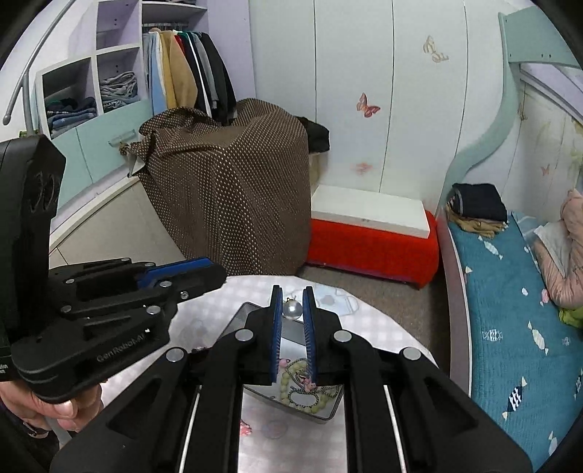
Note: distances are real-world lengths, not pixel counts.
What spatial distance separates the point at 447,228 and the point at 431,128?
0.51 metres

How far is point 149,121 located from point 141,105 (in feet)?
0.32

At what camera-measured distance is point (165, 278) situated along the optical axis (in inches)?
4.46

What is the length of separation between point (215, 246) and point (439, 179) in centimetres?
117.3

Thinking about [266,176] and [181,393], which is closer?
[181,393]

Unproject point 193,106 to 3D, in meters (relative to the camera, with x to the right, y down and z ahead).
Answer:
(-0.452, -0.605, 0.843)

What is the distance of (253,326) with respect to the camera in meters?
0.08

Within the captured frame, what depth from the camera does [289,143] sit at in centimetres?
76.2

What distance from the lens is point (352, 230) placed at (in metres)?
1.04

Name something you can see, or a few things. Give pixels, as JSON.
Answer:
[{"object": "box", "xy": [242, 316]}, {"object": "chain", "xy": [310, 397]}, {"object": "wardrobe", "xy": [109, 109]}]

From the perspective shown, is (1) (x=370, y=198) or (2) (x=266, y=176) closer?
(2) (x=266, y=176)

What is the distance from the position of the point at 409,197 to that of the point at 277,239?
0.85m

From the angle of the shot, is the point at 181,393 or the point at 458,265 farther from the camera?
the point at 458,265

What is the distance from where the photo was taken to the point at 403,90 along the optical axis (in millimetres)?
829

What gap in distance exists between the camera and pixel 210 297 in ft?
1.12

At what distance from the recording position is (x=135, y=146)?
25.22 inches

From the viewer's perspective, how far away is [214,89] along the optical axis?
0.91 meters

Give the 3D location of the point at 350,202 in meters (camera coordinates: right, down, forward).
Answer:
(0.312, -0.184, 1.147)
